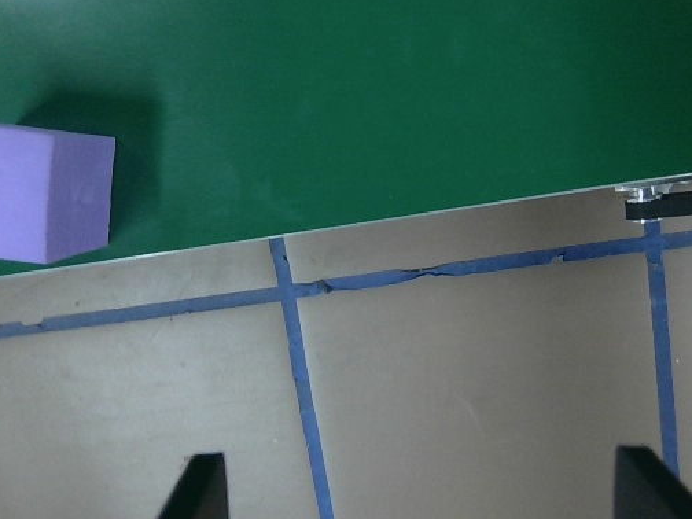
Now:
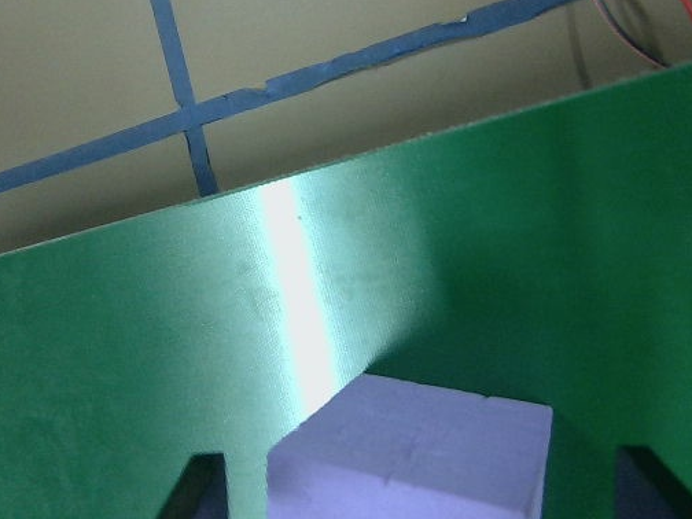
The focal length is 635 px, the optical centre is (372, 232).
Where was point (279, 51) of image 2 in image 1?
out of view
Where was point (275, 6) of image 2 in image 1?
out of view
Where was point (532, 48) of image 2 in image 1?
out of view
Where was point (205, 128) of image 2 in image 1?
out of view
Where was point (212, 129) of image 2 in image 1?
out of view
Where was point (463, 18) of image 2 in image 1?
out of view
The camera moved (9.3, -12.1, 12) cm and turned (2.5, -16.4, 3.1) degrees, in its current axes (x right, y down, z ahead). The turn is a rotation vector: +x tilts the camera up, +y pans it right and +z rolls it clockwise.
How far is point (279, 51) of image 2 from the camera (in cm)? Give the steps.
In image 1: out of view, so can't triangulate
Estimated depth ≈ 26.9 cm
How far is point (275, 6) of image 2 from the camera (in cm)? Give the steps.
In image 1: out of view, so can't triangulate
Estimated depth ≈ 26.7 cm
